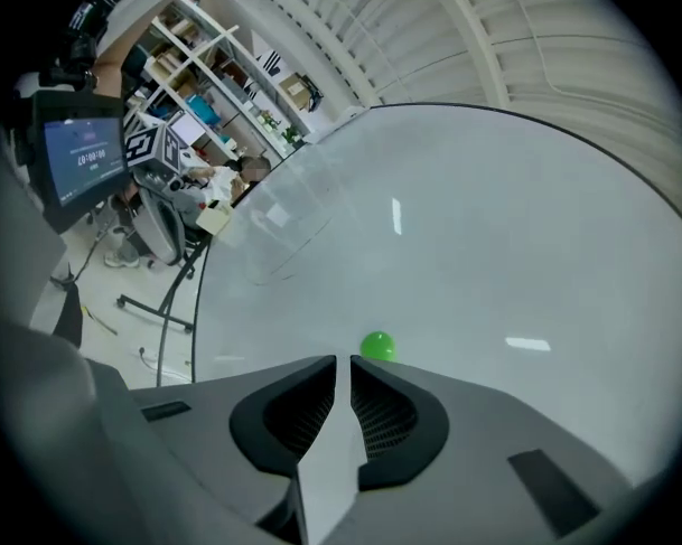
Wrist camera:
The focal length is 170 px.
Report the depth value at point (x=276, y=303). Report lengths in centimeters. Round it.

Somewhere near 24cm.

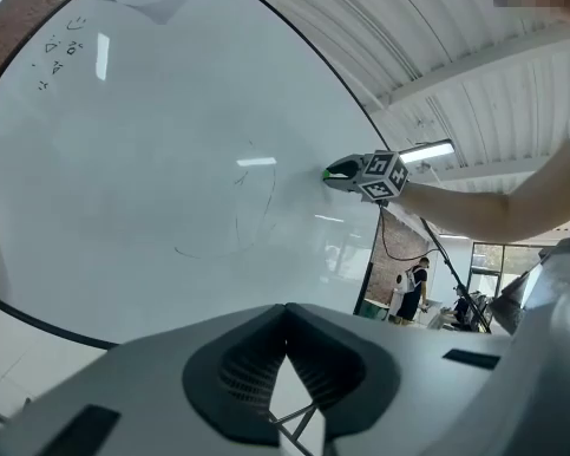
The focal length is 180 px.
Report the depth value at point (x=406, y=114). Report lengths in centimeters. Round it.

Somewhere near 175cm.

